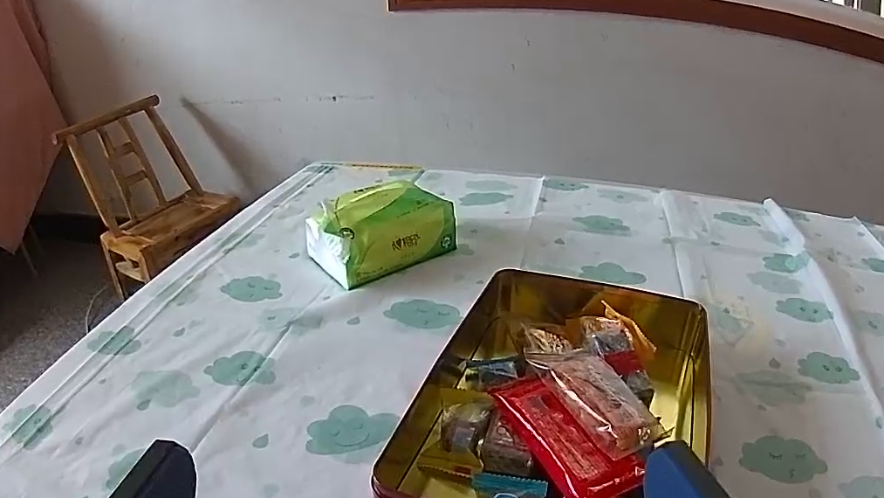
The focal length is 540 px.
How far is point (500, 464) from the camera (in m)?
0.315
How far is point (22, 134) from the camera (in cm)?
163.9
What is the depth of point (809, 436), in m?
0.313
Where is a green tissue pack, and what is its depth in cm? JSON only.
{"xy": [366, 235], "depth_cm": 51.9}
